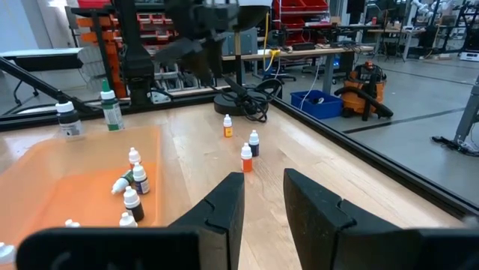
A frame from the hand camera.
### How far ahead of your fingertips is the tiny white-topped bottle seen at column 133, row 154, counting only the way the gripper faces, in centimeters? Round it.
~24 cm

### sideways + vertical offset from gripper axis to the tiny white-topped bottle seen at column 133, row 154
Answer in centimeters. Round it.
17 cm left, then 10 cm down

